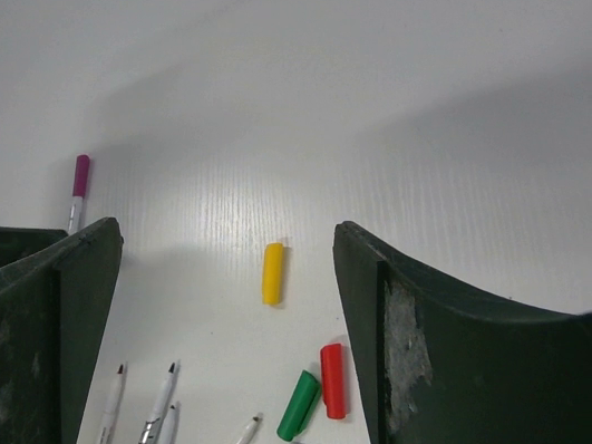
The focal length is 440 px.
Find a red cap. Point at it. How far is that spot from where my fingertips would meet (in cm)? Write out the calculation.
Where the fingertips would meet: pixel (234, 226), depth ~ 14.9 cm
Red cap: pixel (332, 382), depth ~ 26.0 cm
Ahead = object depth - fingertip depth = 26.0 - 14.9 = 11.1 cm
Right of the fingertips ~ 5.6 cm
Down from the fingertips ~ 10.6 cm
Total distance = sqrt(ahead**2 + right**2 + down**2) = sqrt(11.1**2 + 5.6**2 + 10.6**2) = 16.3 cm
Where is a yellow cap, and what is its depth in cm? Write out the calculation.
Position in the image: (271, 271)
Edge pixels: (270, 303), (274, 243)
Size in the image = sqrt((274 - 270)**2 + (303 - 243)**2) = 60 px
Real size ~ 4.0 cm
Distance = focal length * real size / size in the image = 440 * 4.0 / 60 = 29.3 cm
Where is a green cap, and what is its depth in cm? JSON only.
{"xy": [299, 403], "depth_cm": 26.5}
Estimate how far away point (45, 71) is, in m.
0.520
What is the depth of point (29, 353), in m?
0.087
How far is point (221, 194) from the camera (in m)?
0.347
